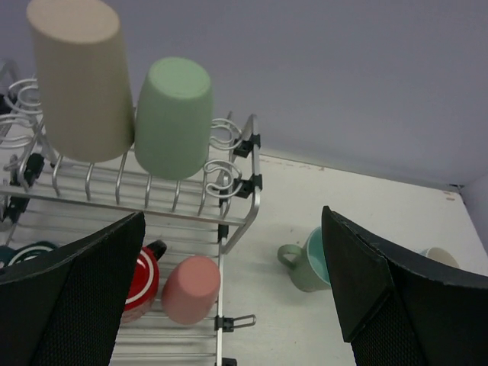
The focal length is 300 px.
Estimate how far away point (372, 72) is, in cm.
55.0
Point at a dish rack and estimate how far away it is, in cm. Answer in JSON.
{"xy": [58, 200], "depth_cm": 30.2}
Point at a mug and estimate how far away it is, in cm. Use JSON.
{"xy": [175, 104], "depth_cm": 24.3}
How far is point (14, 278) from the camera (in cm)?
7.1
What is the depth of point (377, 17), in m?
0.464
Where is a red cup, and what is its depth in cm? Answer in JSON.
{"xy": [192, 286], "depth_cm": 35.0}
